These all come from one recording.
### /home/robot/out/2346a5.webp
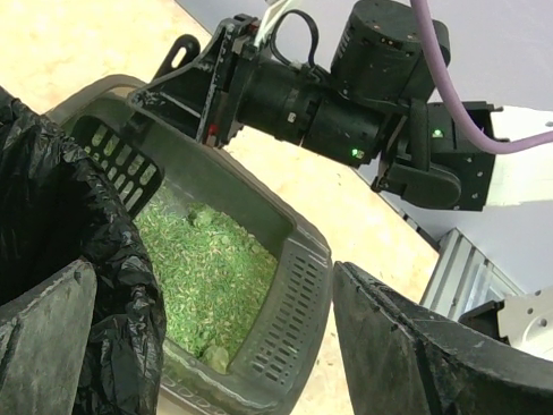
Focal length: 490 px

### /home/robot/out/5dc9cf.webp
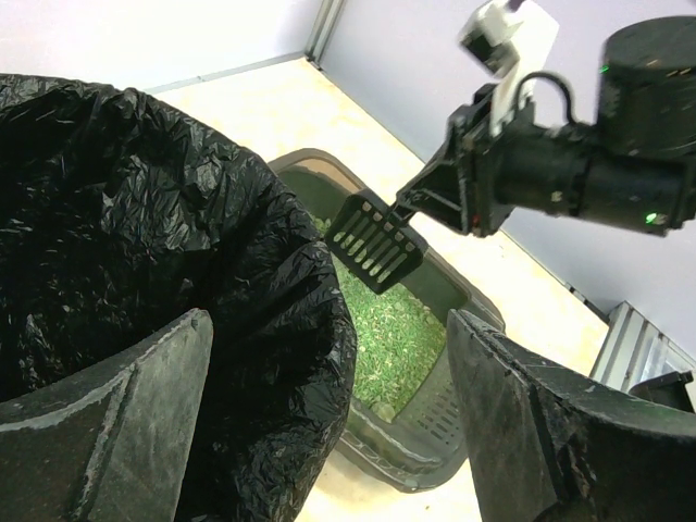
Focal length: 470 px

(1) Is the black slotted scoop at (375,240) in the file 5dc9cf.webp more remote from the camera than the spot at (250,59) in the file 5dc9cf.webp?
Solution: no
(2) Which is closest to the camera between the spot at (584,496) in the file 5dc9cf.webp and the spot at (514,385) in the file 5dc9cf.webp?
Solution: the spot at (584,496) in the file 5dc9cf.webp
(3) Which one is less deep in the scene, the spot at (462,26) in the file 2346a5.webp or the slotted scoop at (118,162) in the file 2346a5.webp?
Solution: the slotted scoop at (118,162) in the file 2346a5.webp
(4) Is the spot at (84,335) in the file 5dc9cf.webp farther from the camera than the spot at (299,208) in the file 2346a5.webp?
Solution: no
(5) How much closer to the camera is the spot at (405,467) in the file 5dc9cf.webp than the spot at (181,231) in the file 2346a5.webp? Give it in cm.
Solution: 13.8 centimeters
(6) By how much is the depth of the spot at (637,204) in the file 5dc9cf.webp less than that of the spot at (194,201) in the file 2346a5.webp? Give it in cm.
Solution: 28.7 centimeters
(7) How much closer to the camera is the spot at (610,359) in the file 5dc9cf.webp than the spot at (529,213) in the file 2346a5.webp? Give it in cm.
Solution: 10.8 centimeters
